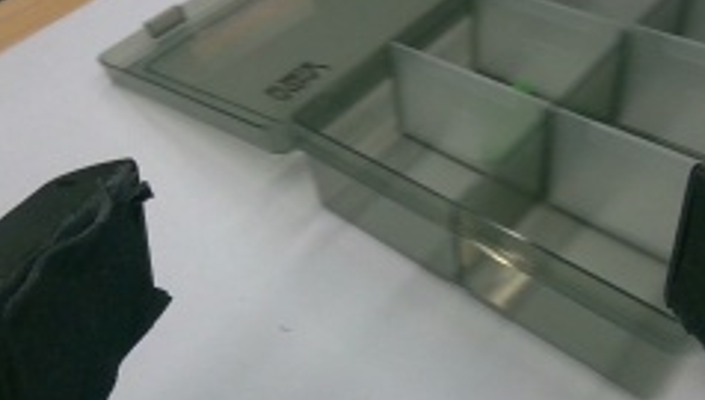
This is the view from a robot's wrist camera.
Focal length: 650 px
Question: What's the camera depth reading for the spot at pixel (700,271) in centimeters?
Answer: About 9.3 centimeters from the camera.

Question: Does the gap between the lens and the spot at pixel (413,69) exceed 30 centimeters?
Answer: Nope

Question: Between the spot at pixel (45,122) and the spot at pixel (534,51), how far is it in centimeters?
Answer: I'd say 21.4 centimeters.

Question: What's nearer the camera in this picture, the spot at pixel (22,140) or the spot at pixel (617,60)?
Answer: Should be the spot at pixel (617,60).

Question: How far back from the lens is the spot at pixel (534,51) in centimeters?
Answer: I'd estimate 24.5 centimeters.

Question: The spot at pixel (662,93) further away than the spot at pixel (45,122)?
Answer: Nope

